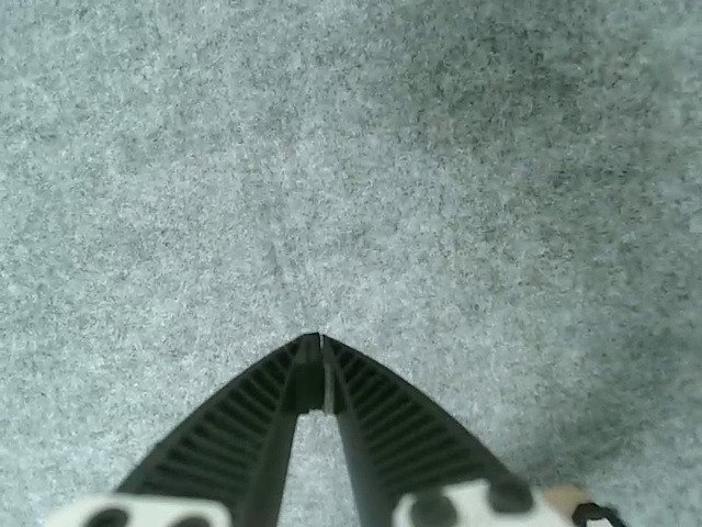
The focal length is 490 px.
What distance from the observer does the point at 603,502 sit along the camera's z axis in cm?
25.0

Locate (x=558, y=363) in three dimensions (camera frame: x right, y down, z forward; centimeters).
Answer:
(10.0, 4.7, 23.6)

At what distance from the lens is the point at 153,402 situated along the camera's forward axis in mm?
262

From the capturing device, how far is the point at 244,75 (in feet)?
0.71

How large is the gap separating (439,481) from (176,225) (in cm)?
19.2

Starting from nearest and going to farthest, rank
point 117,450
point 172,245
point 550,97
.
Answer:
point 550,97 < point 172,245 < point 117,450

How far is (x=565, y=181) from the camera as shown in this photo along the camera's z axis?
0.22 meters

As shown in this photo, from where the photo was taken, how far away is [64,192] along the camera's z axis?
24.0 cm

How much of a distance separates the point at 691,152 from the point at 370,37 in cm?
14.4

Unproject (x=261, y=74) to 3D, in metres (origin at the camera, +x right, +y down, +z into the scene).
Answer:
(-0.038, -0.083, 0.218)

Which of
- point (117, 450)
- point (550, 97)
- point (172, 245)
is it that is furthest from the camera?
point (117, 450)

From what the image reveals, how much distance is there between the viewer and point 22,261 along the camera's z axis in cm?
25.1

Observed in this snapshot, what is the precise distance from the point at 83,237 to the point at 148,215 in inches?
1.42

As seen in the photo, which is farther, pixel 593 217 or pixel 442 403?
pixel 442 403

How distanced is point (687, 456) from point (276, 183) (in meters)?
0.24

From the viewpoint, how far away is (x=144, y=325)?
0.25 metres

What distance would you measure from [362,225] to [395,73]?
68mm

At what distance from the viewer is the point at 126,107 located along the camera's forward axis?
8.96 inches

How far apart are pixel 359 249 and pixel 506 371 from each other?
92mm

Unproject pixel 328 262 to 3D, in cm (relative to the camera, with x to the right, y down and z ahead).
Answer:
(-1.0, -0.1, 23.5)

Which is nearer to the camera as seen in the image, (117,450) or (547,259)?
(547,259)

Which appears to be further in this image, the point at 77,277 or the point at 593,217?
the point at 77,277

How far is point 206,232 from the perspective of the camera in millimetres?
237
